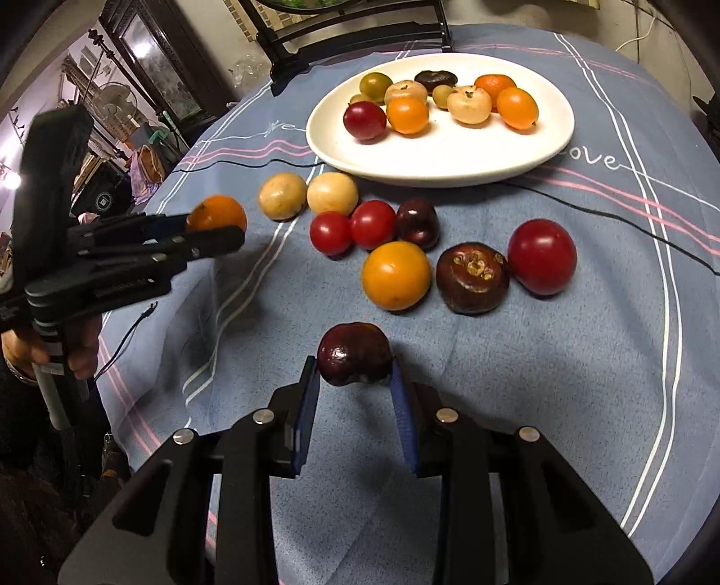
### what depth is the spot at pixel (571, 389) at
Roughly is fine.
10 centimetres.

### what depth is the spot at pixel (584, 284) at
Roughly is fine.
12 centimetres.

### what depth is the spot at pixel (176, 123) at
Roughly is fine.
130 centimetres.

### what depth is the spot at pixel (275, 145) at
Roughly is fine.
29 centimetres.

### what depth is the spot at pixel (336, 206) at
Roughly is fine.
19 centimetres.

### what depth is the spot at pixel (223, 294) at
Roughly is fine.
21 centimetres.

